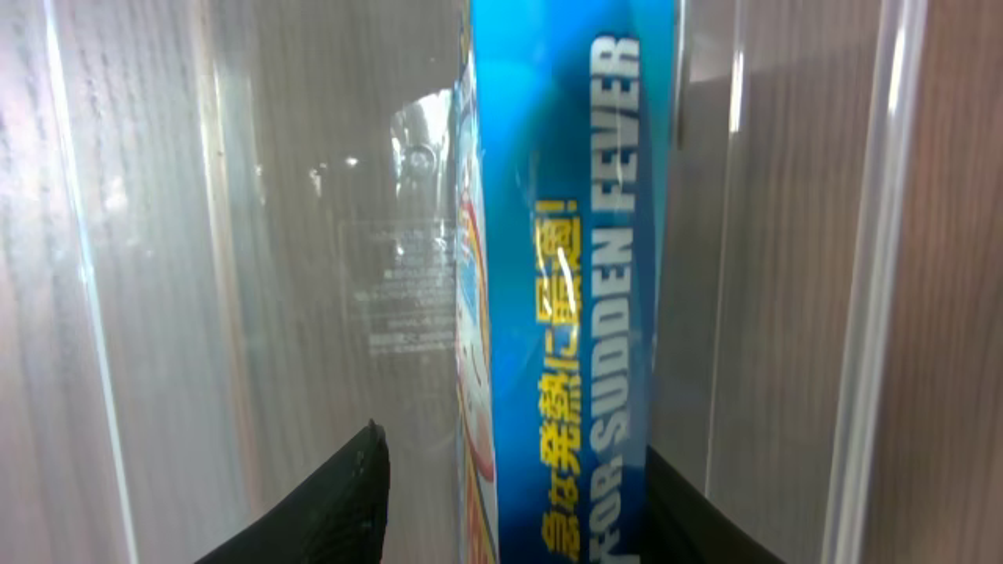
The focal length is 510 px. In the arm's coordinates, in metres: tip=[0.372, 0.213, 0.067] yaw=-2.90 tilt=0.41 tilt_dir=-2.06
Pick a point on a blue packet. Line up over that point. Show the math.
Blue packet: pixel (535, 491)
Spot straight below the gripper: (433, 356)
Error right in the image: about -0.005 m (measured in the arm's xy plane; from this camera angle, the point appears right of the landing spot)
Error up in the image: about 0.015 m (measured in the arm's xy plane; from this camera angle, the point appears below the landing spot)
Image right, in the arm's axes = (cos(yaw), sin(yaw)) = (cos(-2.90), sin(-2.90)) = (-0.971, -0.239)
Image up, in the arm's axes = (-sin(yaw), cos(yaw)) = (0.239, -0.971)
Move = error right * image right + error up * image up = -0.005 * (-0.971, -0.239) + 0.015 * (0.239, -0.971) = (0.008, -0.013) m
Target = tip + move = (0.372, 0.213) + (0.008, -0.013) = (0.380, 0.200) m
Distance to move = sqrt(0.008^2 + (-0.013)^2) = 0.015 m
Lined up before moving (within 0.02 m)? 0.015 < 0.02, so yes
